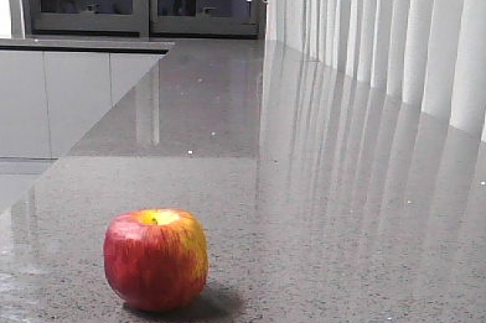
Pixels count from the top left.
true width of the apple located at x=156, y=260: 6.9 cm
the apple located at x=156, y=260 camera depth: 38.9 cm
measured distance the desk located at x=398, y=281 to the apple located at x=156, y=260: 20.5 cm
estimated depth of the desk located at x=398, y=281: 48.0 cm
